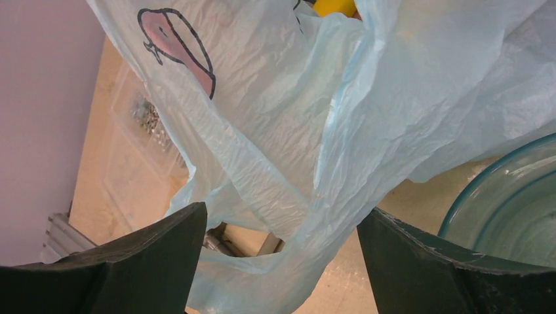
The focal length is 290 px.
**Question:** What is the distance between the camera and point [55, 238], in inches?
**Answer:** 23.3 inches

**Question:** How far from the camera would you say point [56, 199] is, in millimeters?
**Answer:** 619 millimeters

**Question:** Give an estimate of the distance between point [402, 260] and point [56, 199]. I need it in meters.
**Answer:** 0.755 meters

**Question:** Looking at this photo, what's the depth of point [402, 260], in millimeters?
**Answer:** 92 millimeters

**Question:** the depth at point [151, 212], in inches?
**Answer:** 16.6 inches

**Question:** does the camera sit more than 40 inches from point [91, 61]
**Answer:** no

